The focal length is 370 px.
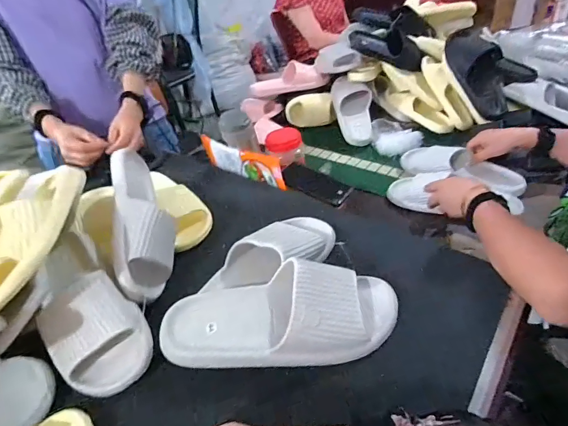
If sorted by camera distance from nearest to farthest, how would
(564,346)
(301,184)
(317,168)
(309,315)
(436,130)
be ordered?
(309,315) < (564,346) < (301,184) < (317,168) < (436,130)

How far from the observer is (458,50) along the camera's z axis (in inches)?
37.81

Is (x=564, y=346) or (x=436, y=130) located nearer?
(x=564, y=346)

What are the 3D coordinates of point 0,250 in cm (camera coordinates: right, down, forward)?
(-29.1, 3.8, 41.2)

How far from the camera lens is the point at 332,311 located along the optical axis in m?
0.432

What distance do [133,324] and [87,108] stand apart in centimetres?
73.6

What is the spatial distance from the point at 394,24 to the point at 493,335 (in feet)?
3.358

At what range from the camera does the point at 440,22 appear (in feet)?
4.111

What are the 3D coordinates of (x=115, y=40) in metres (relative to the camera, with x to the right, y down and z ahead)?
(-0.410, -0.425, 0.949)

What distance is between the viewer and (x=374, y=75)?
3.683ft

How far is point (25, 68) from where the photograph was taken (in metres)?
0.908

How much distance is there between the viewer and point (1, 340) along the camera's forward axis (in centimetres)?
45.2

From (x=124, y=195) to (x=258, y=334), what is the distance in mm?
289

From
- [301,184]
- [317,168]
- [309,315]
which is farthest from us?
[317,168]

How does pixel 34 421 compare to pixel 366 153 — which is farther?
pixel 366 153

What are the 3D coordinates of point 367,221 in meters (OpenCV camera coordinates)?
(0.166, 0.016, 0.711)

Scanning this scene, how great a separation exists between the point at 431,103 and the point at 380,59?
205 mm

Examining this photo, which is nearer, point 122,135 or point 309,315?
point 309,315

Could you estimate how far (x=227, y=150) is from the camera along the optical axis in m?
0.832

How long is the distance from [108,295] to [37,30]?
0.762 meters

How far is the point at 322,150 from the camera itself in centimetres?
105.1

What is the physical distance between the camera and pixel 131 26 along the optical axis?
93.4 centimetres

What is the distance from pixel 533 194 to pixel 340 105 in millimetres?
567
